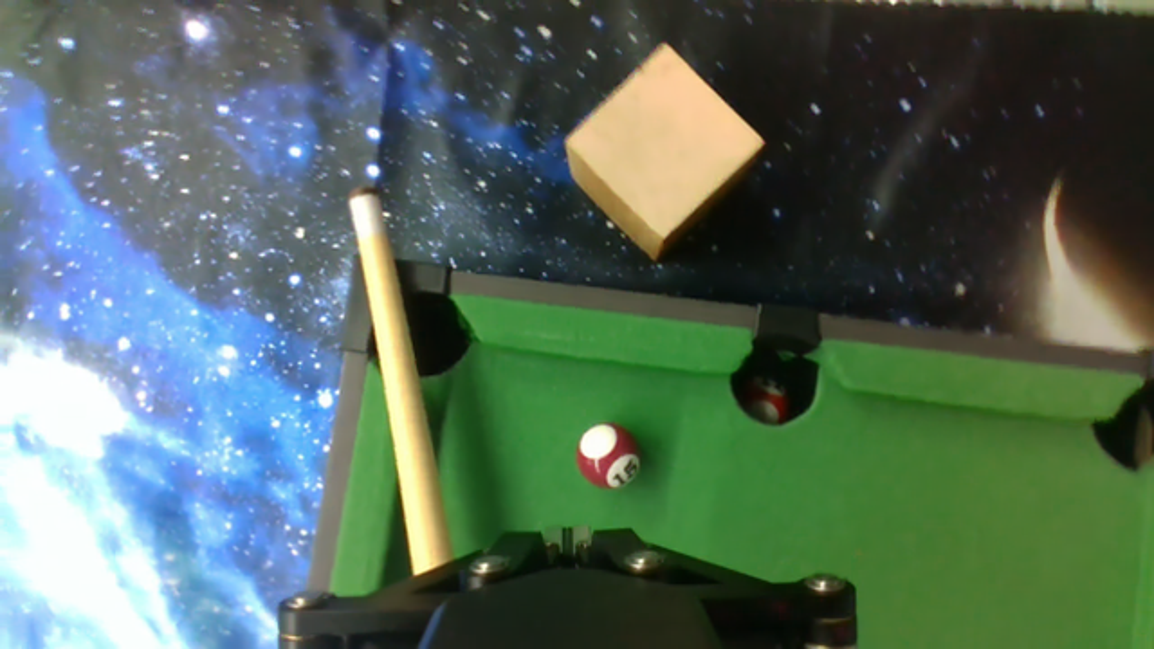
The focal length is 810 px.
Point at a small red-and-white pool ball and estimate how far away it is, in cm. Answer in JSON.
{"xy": [612, 457], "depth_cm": 30.1}
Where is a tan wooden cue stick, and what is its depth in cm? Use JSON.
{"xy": [399, 413], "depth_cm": 29.9}
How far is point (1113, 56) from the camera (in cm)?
38.6
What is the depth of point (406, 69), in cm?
39.5
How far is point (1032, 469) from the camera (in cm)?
32.0
